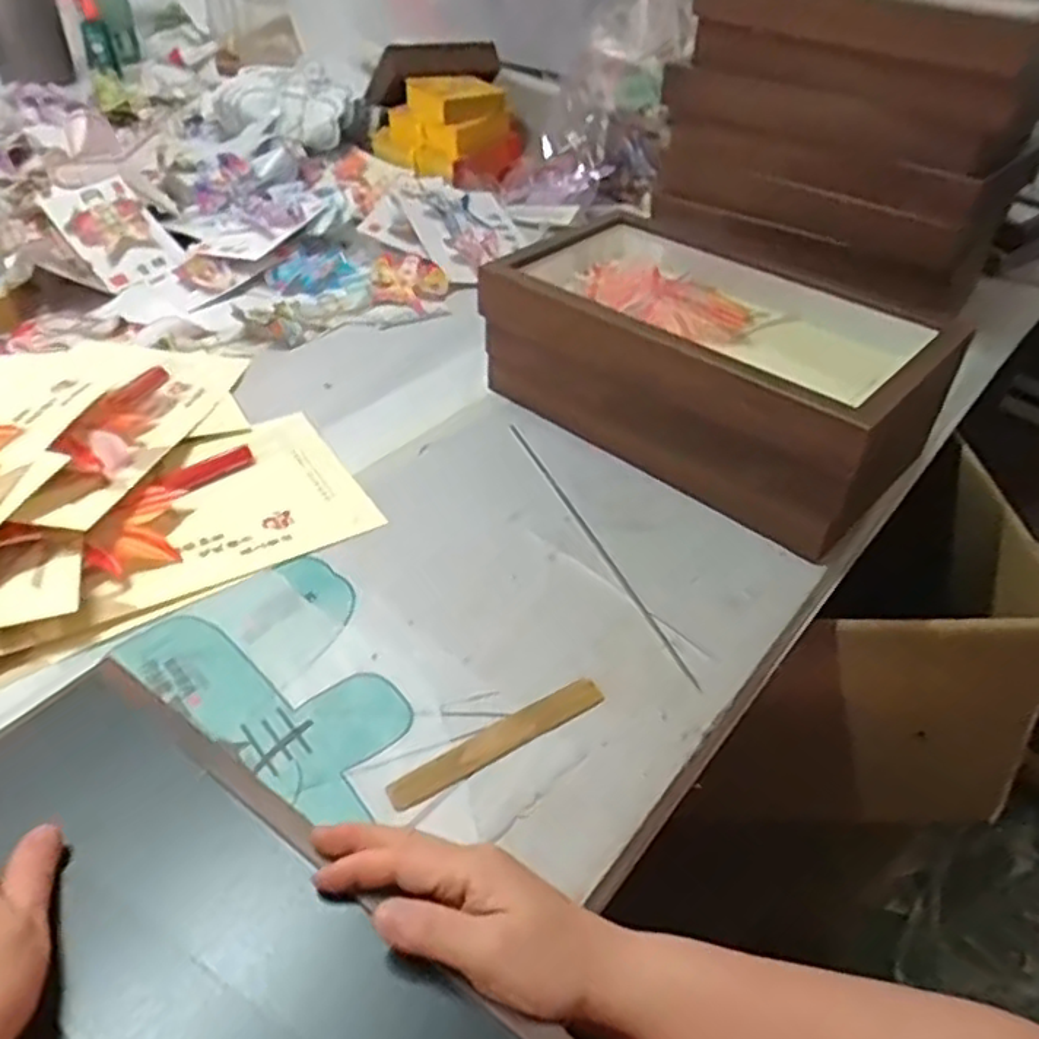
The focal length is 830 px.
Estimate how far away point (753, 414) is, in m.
0.637
